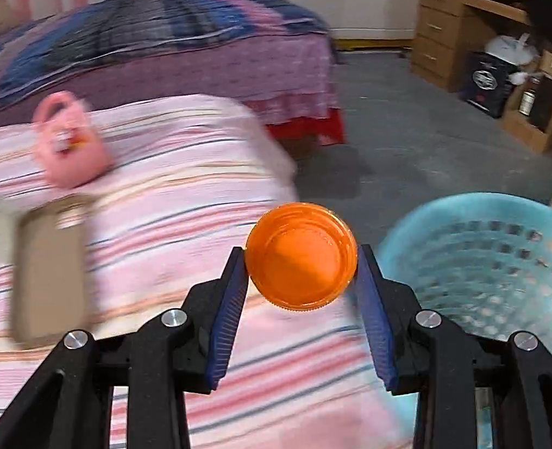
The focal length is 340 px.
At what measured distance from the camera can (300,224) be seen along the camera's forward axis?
0.396 feet

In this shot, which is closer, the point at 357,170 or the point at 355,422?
the point at 355,422

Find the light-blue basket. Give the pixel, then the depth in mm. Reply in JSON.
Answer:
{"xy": [517, 262], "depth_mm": 279}

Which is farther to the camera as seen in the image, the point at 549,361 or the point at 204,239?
the point at 204,239

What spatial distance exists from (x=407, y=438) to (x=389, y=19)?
2742 millimetres

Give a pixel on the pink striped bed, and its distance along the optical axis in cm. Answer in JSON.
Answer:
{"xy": [282, 390], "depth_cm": 16.6}

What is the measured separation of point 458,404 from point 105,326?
0.682 feet

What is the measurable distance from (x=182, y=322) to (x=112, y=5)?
1.884m

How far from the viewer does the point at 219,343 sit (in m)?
0.079

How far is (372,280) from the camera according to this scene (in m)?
0.097

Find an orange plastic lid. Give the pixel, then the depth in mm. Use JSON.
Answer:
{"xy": [301, 256], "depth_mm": 118}

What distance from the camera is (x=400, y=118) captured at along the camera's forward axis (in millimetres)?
1436

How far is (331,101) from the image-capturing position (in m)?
0.905

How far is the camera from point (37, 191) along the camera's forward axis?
28.9 centimetres

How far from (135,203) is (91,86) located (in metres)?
0.643

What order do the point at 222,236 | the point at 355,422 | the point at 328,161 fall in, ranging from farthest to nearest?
the point at 328,161, the point at 222,236, the point at 355,422

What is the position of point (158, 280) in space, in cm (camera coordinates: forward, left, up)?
(21.8, 7.9, -3.9)

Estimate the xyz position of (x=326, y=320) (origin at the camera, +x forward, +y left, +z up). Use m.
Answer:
(0.200, -0.030, -0.060)

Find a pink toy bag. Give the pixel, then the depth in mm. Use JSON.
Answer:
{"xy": [66, 140], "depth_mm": 258}

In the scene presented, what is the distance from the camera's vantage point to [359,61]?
6.769ft

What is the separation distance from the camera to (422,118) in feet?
4.729
